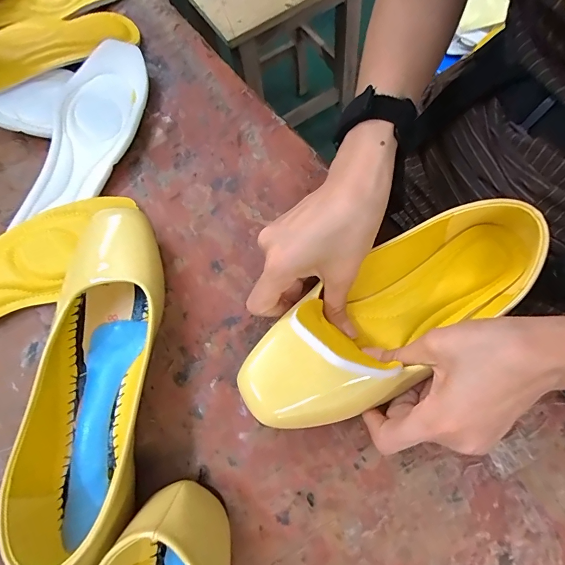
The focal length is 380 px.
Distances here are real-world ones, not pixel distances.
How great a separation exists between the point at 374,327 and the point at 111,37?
15.30 inches

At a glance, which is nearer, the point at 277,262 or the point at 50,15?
the point at 277,262

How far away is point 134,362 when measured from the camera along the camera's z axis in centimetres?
29.4

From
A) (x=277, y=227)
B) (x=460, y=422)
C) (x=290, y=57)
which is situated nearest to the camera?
(x=460, y=422)

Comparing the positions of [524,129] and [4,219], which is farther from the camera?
[4,219]

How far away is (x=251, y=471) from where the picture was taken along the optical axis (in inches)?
10.87

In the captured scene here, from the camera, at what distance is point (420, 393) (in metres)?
0.275

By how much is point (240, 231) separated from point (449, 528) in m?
0.272

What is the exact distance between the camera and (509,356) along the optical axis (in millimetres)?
222

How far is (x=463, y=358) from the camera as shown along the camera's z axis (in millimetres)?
233

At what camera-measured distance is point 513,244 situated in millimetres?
301

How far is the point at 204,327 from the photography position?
0.308 metres

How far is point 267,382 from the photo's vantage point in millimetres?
262

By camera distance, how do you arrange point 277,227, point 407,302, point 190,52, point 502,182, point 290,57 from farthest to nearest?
point 290,57 > point 190,52 > point 502,182 > point 407,302 > point 277,227

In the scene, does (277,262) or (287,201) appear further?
(287,201)

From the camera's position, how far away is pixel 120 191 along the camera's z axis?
1.139 feet

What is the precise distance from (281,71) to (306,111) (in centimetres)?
25.2

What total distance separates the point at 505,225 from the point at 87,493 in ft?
1.220

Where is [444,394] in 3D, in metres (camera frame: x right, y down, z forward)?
(0.099, 0.068, 0.231)

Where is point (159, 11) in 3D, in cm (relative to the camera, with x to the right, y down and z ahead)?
(-13.6, -30.1, 41.5)

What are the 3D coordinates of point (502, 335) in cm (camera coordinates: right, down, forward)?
(13.4, 3.2, 23.0)

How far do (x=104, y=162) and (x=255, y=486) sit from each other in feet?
0.991

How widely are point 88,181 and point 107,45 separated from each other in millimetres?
147
